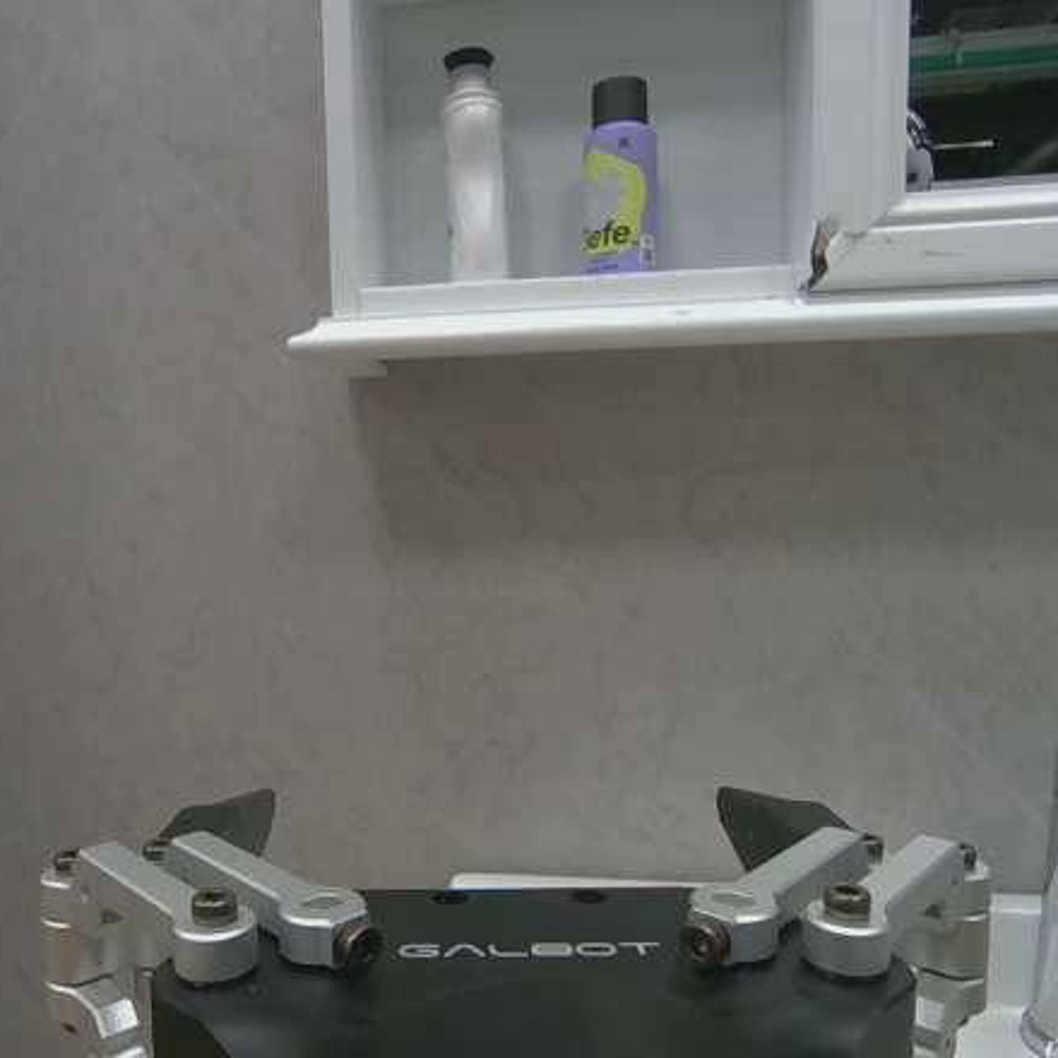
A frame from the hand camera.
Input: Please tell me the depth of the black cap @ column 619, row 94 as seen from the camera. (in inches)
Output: Roughly 21.0 inches
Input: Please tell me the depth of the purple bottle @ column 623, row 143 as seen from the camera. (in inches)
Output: Roughly 20.9 inches
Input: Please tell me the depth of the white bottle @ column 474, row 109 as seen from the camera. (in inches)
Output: Roughly 21.6 inches
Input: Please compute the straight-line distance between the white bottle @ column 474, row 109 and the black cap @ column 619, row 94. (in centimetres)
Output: Roughly 8.3 centimetres
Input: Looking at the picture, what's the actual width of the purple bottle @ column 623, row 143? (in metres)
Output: Roughly 0.041 metres
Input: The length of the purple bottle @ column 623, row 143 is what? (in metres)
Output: Roughly 0.108 metres
